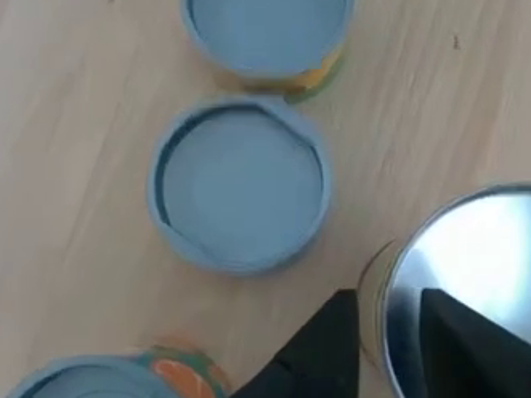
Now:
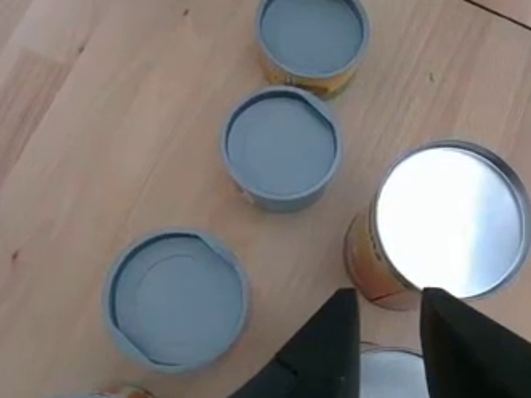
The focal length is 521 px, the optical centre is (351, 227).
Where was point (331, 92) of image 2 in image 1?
[309, 89]
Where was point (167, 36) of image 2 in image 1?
[90, 30]
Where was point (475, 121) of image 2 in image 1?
[528, 99]
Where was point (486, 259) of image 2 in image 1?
out of view
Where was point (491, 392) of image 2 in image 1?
on the gripper
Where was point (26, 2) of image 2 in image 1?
out of view
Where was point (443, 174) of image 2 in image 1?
[501, 246]
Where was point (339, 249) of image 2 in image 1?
hidden
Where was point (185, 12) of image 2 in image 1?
out of view
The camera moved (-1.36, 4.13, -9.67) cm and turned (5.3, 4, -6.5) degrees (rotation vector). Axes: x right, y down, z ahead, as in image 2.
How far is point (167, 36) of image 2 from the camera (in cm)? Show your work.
In image 1: (90, 30)
Lens distortion: small
With the camera's turn undone = (90, 30) rotated by (-5.3, -4, 6.5) degrees = (74, 47)
Shift in x = 74 - 167 = -93 px
Pixels from centre = 74 - 351 = -277 px
Depth = (focal length · move right - pixels from centre · move ahead) / shift = (521 · (-1.36) - (-277) · (-9.67)) / (-93) = (-708.56 - 2678.59) / (-93) = -3387.15 / (-93) = 36.4 cm
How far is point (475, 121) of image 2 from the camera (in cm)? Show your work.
In image 1: (528, 99)
Lens distortion: small
With the camera's turn undone = (528, 99) rotated by (-5.3, -4, 6.5) degrees = (496, 169)
Shift in y = 169 - 121 = 48 px
Pixels from centre = 169 - 227 = -58 px
Depth = (focal length · move down - pixels from centre · move ahead) / shift = (521 · 4.13 - (-58) · (-9.67)) / 48 = (2151.73 - 560.86) / 48 = 1590.87 / 48 = 33.1 cm
